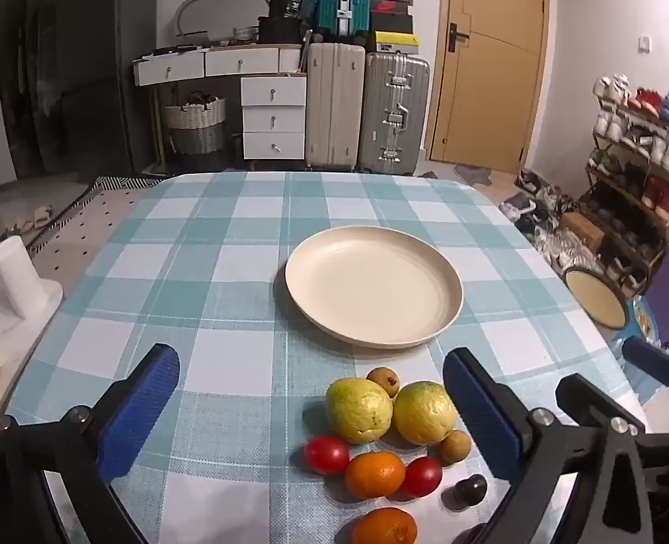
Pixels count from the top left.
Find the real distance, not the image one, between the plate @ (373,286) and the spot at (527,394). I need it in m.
0.236 m
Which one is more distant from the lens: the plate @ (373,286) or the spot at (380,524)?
The plate @ (373,286)
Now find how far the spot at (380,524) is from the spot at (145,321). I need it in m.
0.321 m
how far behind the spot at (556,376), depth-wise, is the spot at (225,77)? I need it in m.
1.399 m
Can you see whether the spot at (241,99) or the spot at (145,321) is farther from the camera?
The spot at (241,99)
